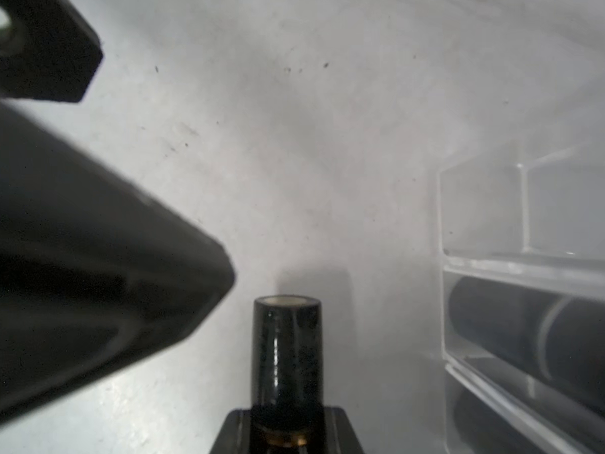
### how far away is the black lipstick located at (287,350) from the camera in this shot
[cm]
The depth is 7.7cm.

### How far does the surface at (275,358) lie from the point of view of this shot? [cm]
Depth: 7.7cm.

### Find the distance between the surface at (284,64) and the camera. [cm]
Roughly 10.7cm.

### Report the depth value at the surface at (235,133). [cm]
It's about 10.5cm away.

### Camera distance of the surface at (393,266)? [cm]
It's 10.7cm away.

### Range to the surface at (240,25)? [cm]
Approximately 10.6cm.

